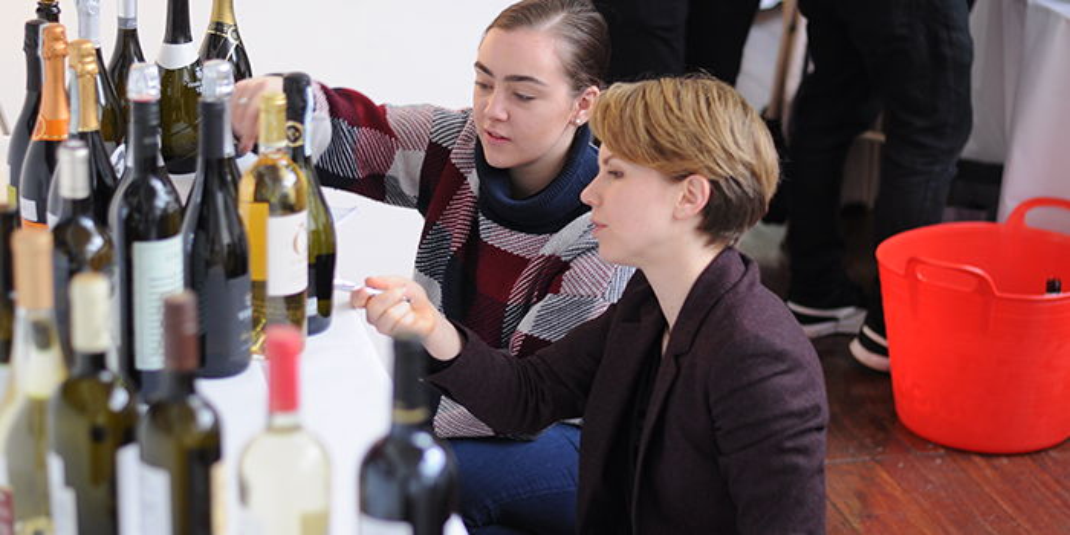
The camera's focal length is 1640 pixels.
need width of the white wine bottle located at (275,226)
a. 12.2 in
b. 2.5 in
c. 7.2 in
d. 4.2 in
b. 2.5 in

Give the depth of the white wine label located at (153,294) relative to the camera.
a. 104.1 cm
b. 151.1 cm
b. 151.1 cm

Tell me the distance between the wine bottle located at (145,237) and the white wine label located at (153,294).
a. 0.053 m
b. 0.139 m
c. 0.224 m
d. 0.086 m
a. 0.053 m

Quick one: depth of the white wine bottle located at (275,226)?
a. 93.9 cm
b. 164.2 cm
b. 164.2 cm

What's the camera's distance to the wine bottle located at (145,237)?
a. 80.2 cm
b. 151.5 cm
b. 151.5 cm

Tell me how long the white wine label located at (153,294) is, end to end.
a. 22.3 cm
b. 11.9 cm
b. 11.9 cm

